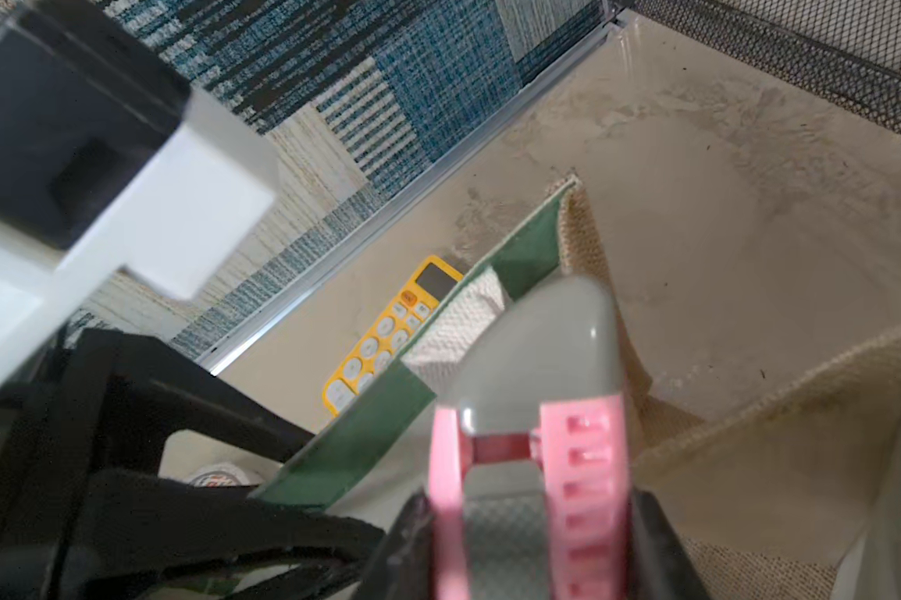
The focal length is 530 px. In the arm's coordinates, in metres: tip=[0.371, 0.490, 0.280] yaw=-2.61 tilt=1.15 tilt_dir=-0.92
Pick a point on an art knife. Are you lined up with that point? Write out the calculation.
Art knife: pixel (585, 461)
Going straight down, the gripper lands at: (529, 534)
Offset right in the image ≈ 0.013 m
Offset up in the image ≈ 0.008 m
Image right, in the arm's axes = (cos(yaw), sin(yaw)) = (cos(-2.61), sin(-2.61)) = (-0.862, -0.507)
Image up, in the arm's axes = (-sin(yaw), cos(yaw)) = (0.507, -0.862)
Move = offset right × image right + offset up × image up = 0.013 × (-0.862, -0.507) + 0.008 × (0.507, -0.862) = (-0.007, -0.013) m
Target = tip + move = (0.371, 0.490) + (-0.007, -0.013) = (0.364, 0.477) m
Distance to move = √((-0.007)² + (-0.013)²) = 0.015 m
Lined up (within 0.02 m)? 0.015 < 0.02, so yes
